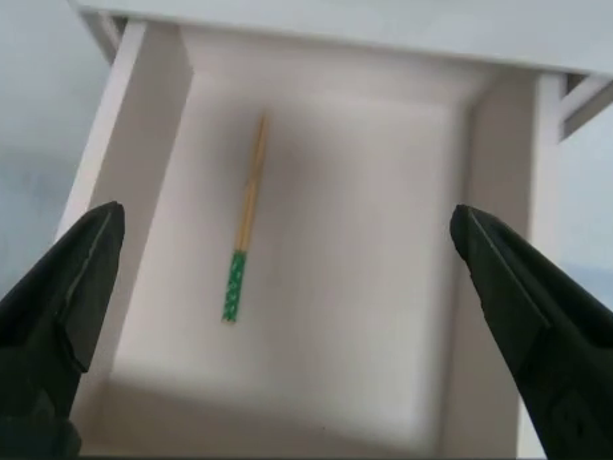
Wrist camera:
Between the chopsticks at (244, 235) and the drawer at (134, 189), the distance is 12.0 centimeters.
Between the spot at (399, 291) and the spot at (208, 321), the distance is 19.3 centimeters.
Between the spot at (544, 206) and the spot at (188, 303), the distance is 31.9 centimeters.
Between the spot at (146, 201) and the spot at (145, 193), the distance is 1.0 centimeters.
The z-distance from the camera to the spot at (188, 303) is 43.1 centimeters.
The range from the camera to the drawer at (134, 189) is 38.5 centimeters.
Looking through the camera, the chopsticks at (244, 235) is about 44.7 centimeters away.
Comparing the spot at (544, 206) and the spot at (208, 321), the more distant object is the spot at (208, 321).
